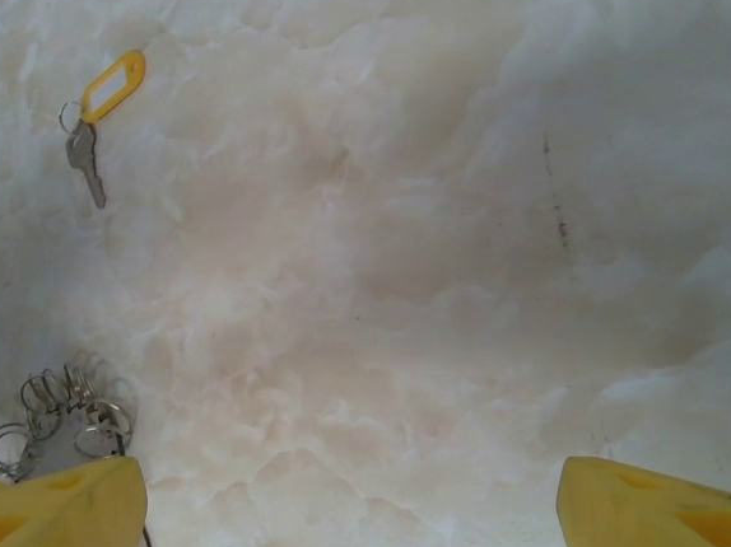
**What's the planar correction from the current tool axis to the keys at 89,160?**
It's 13.6 centimetres to the left and 2.1 centimetres up in the gripper's frame.

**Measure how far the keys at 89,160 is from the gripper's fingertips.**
Around 24.0 centimetres, I'd say.

